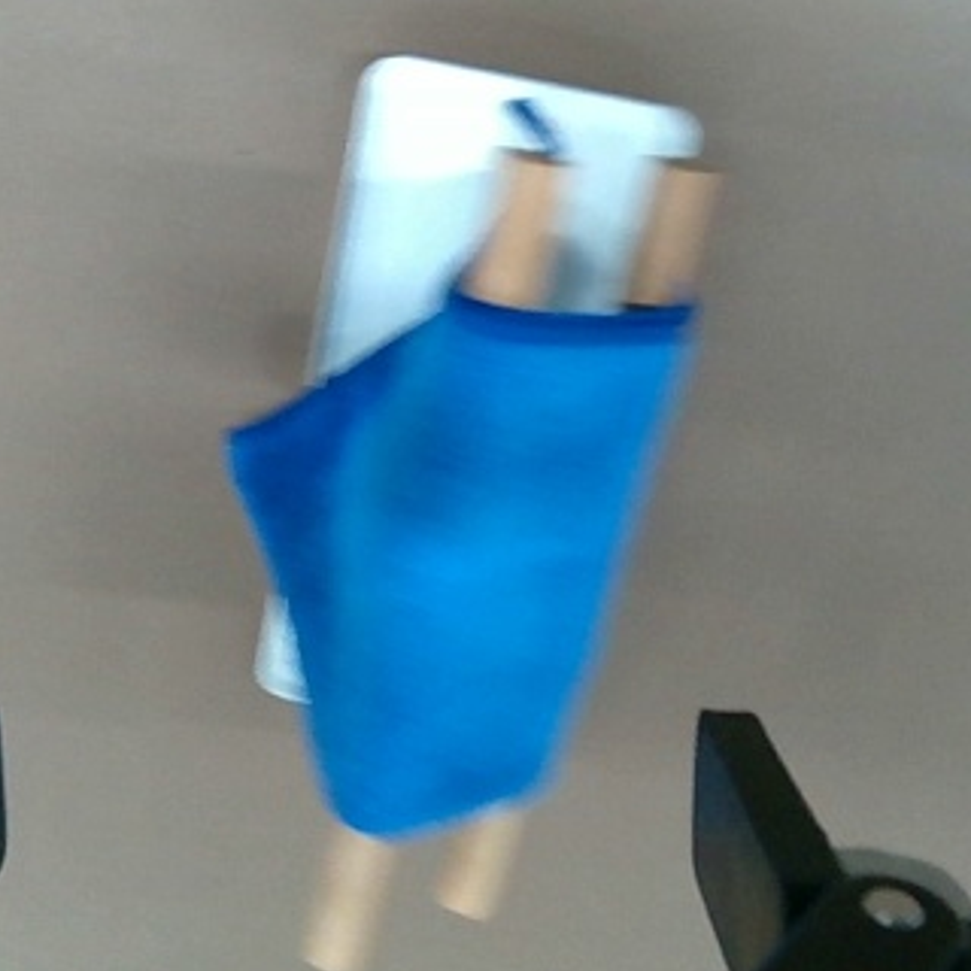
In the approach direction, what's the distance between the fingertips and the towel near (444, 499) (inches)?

5.0 in.

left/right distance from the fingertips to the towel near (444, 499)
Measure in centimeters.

Right: 1.6 cm.

